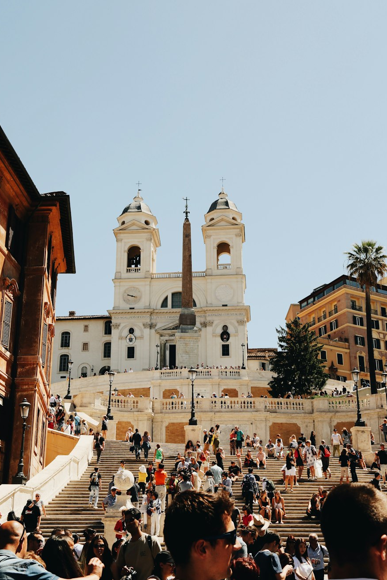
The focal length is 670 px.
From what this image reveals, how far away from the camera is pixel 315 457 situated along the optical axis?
2548 centimetres

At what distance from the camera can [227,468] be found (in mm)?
28490

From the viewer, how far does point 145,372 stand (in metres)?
57.3

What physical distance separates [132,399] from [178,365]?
25.2 meters

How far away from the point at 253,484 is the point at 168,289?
5828cm

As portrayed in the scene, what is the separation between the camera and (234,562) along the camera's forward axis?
5254mm

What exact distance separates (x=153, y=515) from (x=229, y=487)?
3327 mm

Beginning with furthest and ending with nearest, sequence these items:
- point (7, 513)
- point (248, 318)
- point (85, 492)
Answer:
point (248, 318)
point (85, 492)
point (7, 513)

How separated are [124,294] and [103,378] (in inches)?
773

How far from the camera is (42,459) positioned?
2761 centimetres

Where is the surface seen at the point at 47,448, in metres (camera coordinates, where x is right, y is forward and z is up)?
(-6.54, 29.86, -7.11)

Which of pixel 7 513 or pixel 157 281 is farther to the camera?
pixel 157 281

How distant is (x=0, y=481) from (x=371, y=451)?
17480 mm

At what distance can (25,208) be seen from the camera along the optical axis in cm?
2667

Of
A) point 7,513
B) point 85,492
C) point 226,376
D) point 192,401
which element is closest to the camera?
point 7,513

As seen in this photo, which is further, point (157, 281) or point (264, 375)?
point (157, 281)

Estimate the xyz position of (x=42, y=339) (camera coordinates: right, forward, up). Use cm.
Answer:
(-605, 2662, -198)

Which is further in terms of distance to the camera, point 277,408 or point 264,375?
point 264,375

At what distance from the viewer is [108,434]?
37101mm

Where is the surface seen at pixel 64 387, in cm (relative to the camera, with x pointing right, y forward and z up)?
(-1175, 6067, -893)

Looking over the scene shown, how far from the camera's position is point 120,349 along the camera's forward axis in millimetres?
74126

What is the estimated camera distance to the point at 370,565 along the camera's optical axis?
2.66 m

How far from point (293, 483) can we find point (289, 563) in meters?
13.4
